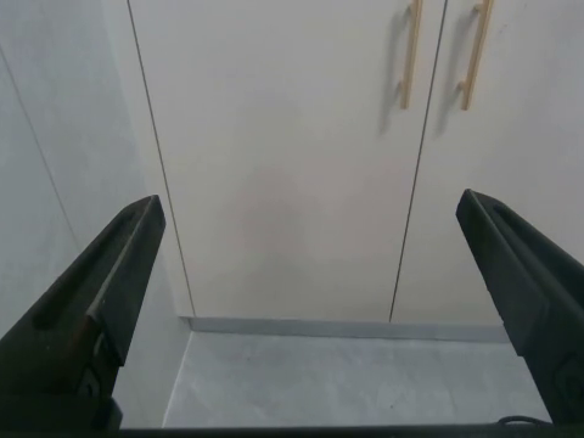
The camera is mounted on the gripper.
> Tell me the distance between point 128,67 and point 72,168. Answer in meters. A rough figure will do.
Roughly 0.17 m in a straight line.
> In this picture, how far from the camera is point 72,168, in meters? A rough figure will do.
Looks like 0.41 m.
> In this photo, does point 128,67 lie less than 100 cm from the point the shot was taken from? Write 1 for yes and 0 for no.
1
